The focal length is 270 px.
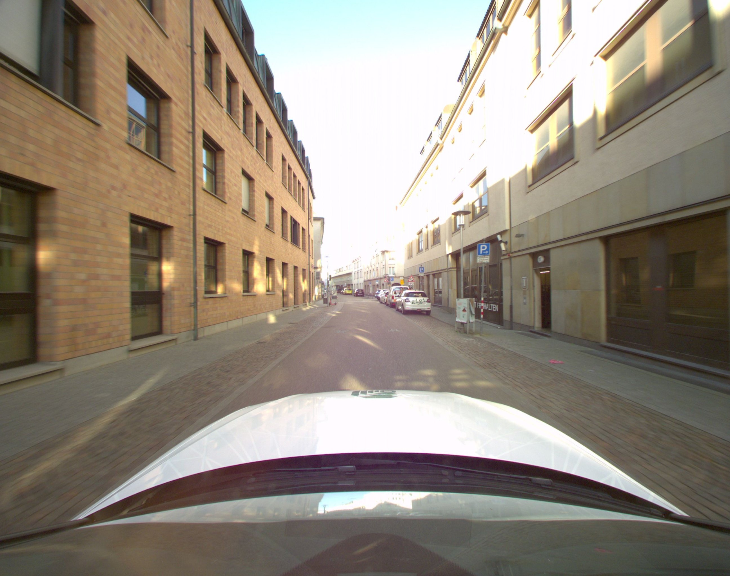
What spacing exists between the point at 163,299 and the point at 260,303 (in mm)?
6639

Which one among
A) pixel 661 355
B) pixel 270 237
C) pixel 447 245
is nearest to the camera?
pixel 661 355

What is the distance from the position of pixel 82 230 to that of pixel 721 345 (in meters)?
11.7

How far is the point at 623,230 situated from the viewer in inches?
239

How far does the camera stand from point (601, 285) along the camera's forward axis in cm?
667

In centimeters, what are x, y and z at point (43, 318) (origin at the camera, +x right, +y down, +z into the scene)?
(-602, 59, 503)

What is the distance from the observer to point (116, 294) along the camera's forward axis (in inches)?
243

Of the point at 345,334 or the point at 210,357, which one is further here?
the point at 345,334

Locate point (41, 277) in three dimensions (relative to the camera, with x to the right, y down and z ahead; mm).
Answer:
(-6166, -158, 5124)

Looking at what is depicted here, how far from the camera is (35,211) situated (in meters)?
4.97

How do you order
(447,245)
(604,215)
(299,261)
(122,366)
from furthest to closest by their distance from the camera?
(299,261) → (447,245) → (604,215) → (122,366)

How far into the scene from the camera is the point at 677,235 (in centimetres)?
534

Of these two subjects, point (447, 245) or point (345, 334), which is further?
point (447, 245)

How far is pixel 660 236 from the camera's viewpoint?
17.6 feet

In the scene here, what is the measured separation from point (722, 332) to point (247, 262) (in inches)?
608

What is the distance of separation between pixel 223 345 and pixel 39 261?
4.17 m

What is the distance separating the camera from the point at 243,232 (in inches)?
500

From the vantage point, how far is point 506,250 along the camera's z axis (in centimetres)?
1134

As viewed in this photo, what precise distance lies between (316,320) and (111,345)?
8.91 m

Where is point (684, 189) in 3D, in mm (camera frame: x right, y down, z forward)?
(5555, -1695, 4832)

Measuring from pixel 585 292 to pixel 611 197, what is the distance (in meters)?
2.36

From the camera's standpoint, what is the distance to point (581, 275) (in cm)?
721

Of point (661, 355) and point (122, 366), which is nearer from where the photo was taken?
point (661, 355)
